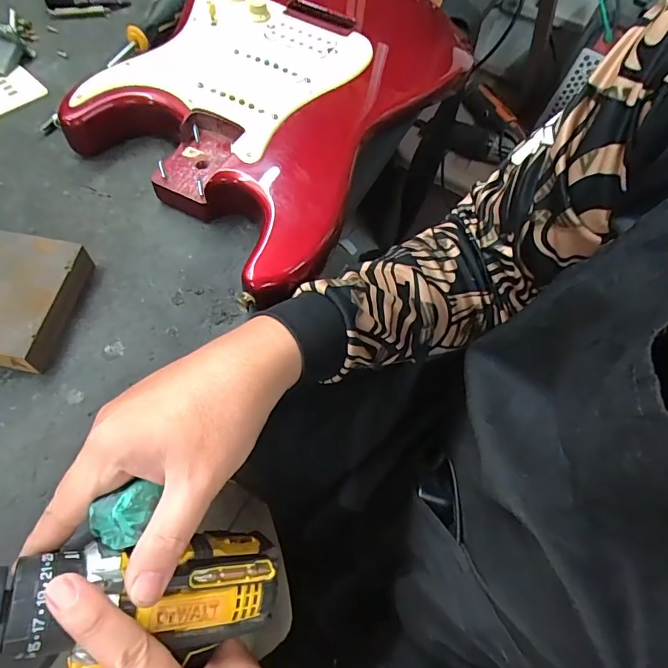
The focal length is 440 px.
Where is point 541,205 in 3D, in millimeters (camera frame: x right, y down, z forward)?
(134, -83, 302)

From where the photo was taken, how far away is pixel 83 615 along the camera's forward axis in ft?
0.647

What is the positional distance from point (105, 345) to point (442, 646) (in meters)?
0.363

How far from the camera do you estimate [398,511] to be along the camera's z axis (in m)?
0.426

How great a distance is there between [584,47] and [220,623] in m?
1.098

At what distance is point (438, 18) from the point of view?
0.874m

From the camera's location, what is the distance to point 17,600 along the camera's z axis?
0.197 metres

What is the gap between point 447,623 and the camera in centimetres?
36.1

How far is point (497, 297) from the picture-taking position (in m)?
0.377

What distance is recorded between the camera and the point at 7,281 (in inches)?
12.13

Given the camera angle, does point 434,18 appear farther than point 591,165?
Yes

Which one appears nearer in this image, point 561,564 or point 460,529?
point 561,564

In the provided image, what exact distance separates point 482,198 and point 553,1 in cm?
82.3

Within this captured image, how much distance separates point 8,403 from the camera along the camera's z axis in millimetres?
293

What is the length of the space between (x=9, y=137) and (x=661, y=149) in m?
0.514

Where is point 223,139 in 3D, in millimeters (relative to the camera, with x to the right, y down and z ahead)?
(-100, -174, 399)

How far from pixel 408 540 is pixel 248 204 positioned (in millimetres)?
328

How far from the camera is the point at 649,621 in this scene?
0.256 m

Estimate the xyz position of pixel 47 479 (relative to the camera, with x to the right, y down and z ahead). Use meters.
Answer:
(-0.186, 0.095, 0.273)

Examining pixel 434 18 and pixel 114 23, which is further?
pixel 434 18

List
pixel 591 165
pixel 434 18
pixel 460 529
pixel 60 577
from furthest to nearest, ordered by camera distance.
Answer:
1. pixel 434 18
2. pixel 460 529
3. pixel 591 165
4. pixel 60 577

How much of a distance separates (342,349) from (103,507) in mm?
167

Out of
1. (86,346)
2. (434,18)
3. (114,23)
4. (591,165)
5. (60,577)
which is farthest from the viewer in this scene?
(434,18)
